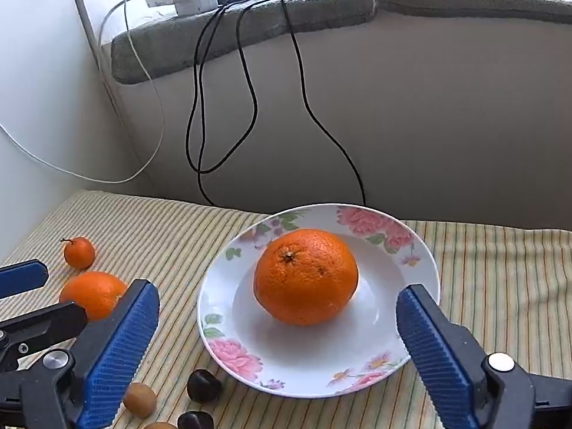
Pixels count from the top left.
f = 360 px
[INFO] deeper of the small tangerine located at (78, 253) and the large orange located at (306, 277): The small tangerine.
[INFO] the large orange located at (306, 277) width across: 7 cm.
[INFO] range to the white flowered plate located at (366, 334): 24 cm.
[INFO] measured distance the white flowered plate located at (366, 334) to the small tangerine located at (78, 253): 31 cm.
